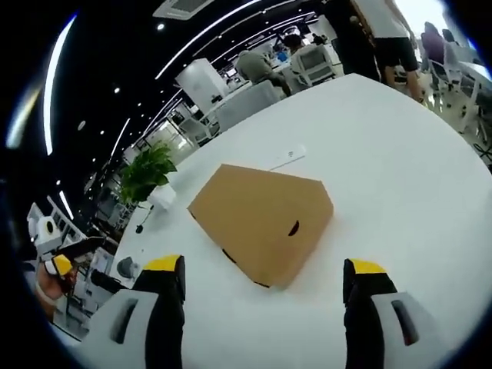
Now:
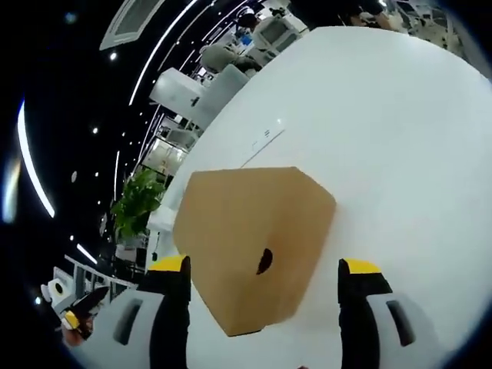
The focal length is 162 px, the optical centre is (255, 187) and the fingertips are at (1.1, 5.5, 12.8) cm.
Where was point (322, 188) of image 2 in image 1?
[329, 200]
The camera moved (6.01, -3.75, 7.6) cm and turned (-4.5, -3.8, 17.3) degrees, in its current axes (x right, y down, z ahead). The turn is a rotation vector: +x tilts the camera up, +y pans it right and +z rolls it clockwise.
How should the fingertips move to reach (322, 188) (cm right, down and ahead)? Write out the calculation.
Match in image 1: (329, 200)
Lens distortion: too large to triangulate
Depth by eye ≈ 14.0 cm
Right of the camera ≈ 6.1 cm
Down from the camera ≈ 0.1 cm
From the fingertips = (right, down, depth) − fingertips = (6.1, 0.1, 14.0) − (1.1, 5.5, 12.8) = (5.0, -5.4, 1.2) cm
Between the fingers? no
